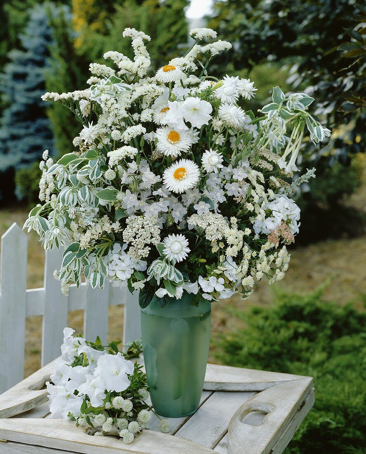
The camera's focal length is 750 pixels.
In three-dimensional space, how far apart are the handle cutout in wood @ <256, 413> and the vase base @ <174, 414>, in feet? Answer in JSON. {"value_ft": 0.5}
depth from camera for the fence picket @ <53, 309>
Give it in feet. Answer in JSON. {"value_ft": 5.9}
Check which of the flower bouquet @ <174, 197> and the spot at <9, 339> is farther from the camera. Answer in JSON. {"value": "spot at <9, 339>"}
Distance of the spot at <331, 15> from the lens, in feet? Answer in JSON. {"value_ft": 6.4}
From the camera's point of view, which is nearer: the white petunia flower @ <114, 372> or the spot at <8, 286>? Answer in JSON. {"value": "white petunia flower @ <114, 372>"}
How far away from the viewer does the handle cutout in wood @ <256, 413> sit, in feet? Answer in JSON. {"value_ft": 4.5}
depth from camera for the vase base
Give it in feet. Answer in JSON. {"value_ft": 4.5}
